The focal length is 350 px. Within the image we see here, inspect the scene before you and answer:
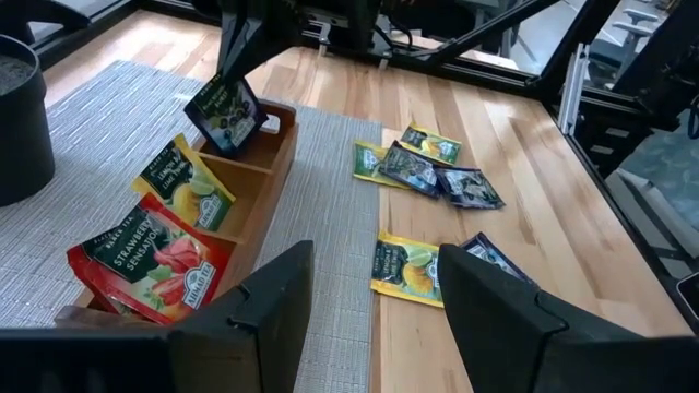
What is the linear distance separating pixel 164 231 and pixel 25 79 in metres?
0.156

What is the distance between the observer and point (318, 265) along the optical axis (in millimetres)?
308

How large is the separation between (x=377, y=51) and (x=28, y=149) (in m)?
0.504

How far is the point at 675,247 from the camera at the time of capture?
78.30 inches

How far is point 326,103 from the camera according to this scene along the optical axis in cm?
50.0

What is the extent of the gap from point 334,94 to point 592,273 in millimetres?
396

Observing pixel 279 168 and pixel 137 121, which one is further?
pixel 137 121

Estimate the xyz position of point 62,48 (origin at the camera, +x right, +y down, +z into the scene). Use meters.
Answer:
(-0.365, -0.190, 0.441)

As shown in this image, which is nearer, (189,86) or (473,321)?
(473,321)

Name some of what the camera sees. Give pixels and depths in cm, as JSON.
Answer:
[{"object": "dark sachet", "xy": [224, 109], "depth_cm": 30.8}]

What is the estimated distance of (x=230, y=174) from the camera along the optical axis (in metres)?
0.314

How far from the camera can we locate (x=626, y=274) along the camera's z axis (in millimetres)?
383

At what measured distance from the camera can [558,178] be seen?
49.1 cm

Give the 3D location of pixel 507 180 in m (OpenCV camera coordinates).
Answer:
(0.203, -0.024, 0.461)

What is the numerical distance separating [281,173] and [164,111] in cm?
19.1

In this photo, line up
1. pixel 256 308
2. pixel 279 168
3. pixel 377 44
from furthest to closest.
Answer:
pixel 377 44 → pixel 279 168 → pixel 256 308

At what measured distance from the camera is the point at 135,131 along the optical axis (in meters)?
0.378

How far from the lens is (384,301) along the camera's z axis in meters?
0.298
